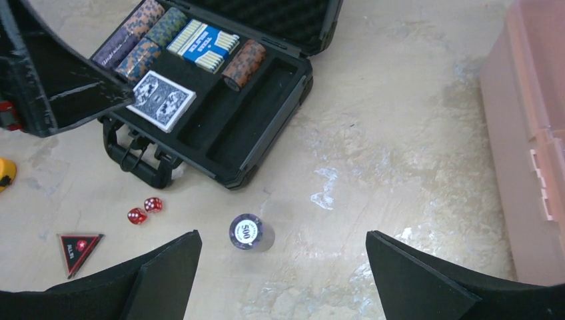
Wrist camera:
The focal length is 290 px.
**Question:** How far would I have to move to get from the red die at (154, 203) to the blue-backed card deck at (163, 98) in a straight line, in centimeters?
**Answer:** 14.9 cm

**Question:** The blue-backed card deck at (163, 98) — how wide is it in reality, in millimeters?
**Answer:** 66 mm

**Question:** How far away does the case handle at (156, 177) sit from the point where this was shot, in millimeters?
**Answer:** 408 mm

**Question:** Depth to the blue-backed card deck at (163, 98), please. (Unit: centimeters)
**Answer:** 40.8 cm

